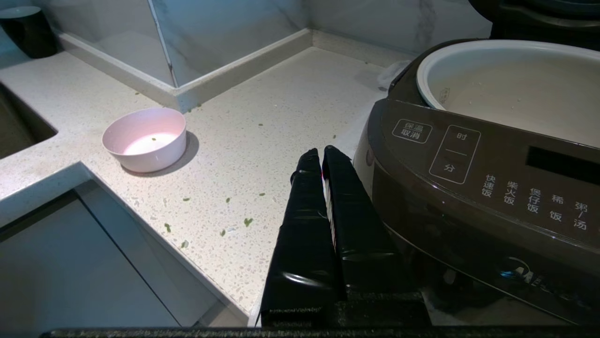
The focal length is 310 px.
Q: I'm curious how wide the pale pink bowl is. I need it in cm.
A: 12.2 cm
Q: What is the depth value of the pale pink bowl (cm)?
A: 51.0 cm
